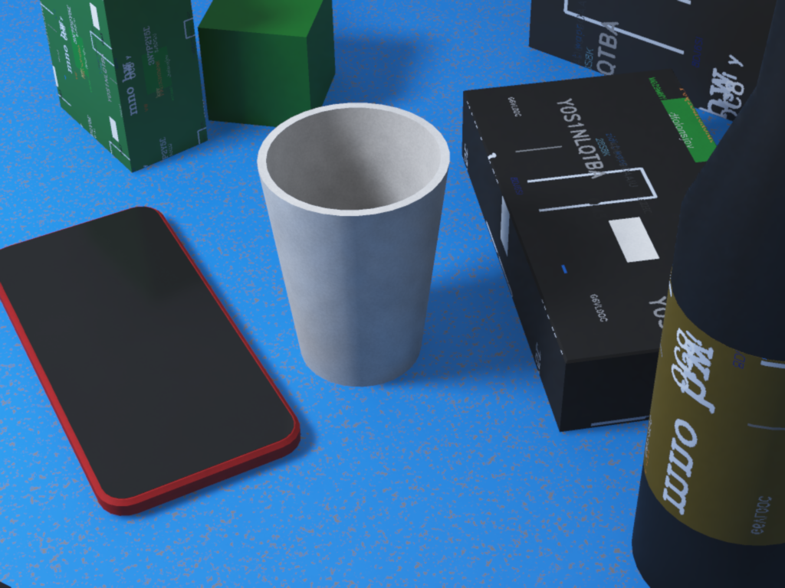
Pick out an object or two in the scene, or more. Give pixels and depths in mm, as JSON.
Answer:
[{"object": "phone", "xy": [141, 360], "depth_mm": 536}, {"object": "cup", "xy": [358, 253], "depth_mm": 483}]

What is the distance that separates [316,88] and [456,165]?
76mm

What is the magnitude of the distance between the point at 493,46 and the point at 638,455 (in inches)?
10.84

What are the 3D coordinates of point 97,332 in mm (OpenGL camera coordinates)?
(-112, -15, -548)

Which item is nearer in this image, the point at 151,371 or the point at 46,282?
the point at 151,371

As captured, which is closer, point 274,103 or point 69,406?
point 69,406

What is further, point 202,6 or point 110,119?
point 202,6

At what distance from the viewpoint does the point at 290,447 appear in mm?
507

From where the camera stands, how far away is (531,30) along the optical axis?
70.5 cm

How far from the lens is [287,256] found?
500 mm

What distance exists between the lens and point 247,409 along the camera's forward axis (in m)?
0.516

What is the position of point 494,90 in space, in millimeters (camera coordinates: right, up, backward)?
(44, 87, -619)

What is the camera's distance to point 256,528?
485 mm

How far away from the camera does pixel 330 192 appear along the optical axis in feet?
1.754

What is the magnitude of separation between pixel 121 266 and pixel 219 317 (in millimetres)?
52

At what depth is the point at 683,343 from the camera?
397mm

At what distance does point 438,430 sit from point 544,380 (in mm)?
45

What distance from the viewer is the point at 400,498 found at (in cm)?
49.4
